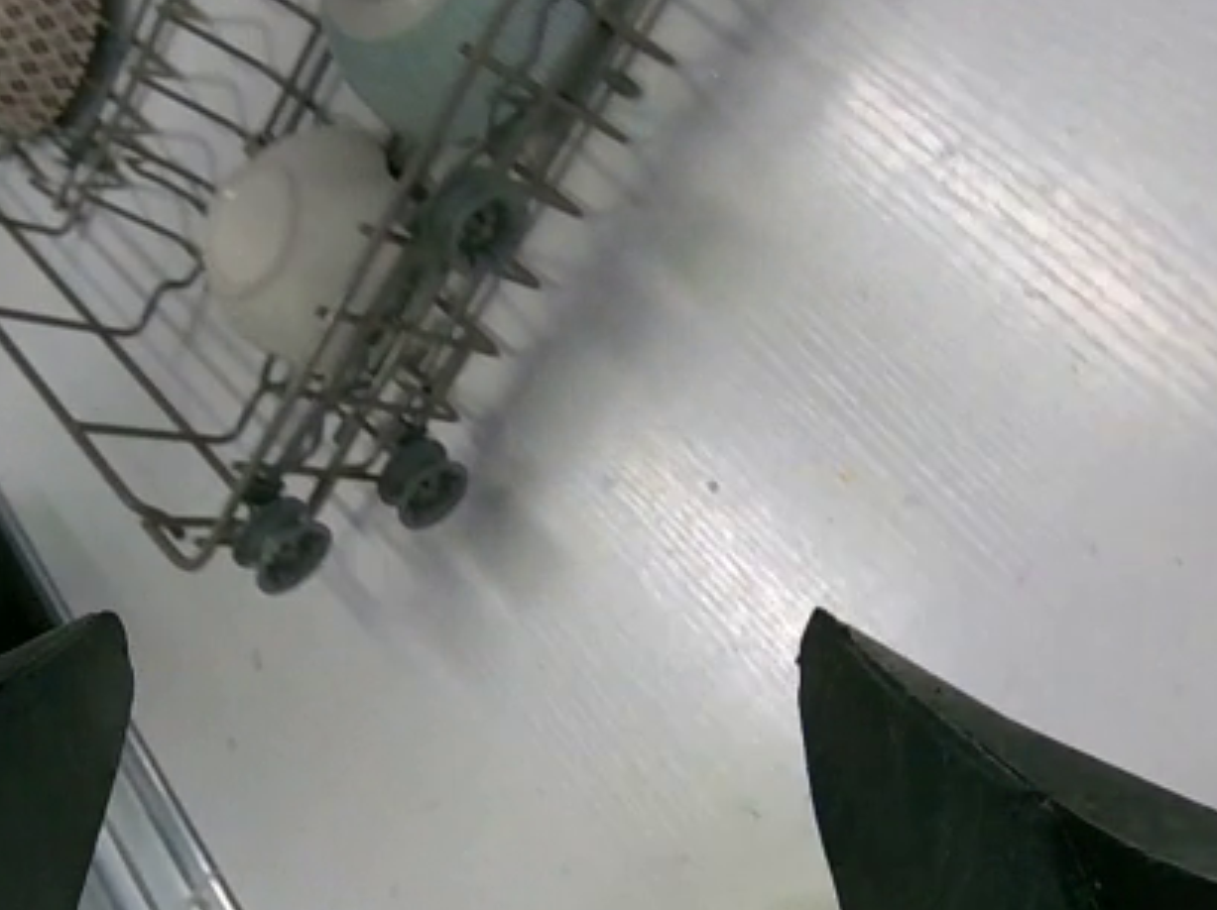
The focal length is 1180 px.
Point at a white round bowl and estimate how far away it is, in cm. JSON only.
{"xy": [287, 236], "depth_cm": 42.8}
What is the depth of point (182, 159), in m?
0.545
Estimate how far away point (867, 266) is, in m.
0.355
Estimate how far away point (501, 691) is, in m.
0.428
